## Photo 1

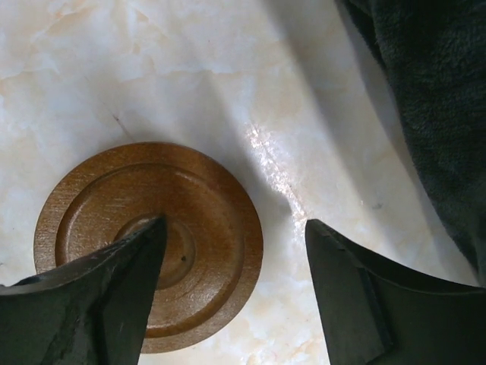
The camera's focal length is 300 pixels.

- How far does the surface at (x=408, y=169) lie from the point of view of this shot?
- Approximately 175mm.
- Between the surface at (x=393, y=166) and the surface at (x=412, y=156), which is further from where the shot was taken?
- The surface at (x=393, y=166).
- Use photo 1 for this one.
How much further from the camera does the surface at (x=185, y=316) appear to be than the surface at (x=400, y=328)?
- Approximately 100mm.
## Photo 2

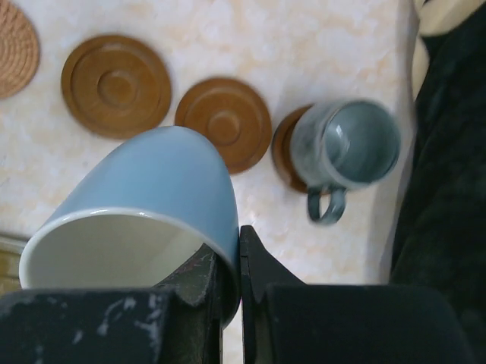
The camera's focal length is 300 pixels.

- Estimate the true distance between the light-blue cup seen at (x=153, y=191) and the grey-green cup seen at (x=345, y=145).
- Approximately 282mm.
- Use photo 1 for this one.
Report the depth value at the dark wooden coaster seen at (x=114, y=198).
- Approximately 146mm.
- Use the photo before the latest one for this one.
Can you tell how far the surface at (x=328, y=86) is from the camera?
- Approximately 159mm.
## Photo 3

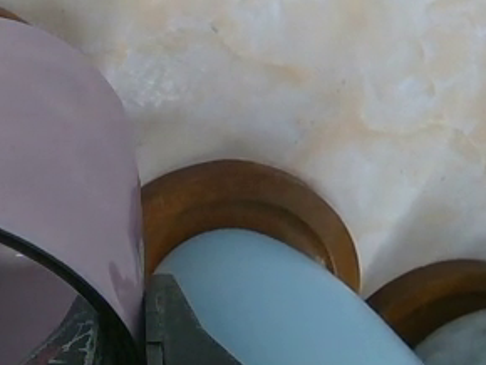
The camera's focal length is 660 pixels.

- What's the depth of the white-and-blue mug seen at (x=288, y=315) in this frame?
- Approximately 186mm.
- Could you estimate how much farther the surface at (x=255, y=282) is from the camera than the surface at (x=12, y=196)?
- Approximately 102mm.
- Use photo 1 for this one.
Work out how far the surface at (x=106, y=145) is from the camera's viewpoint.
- Approximately 145mm.
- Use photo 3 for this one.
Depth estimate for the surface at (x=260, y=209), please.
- Approximately 242mm.
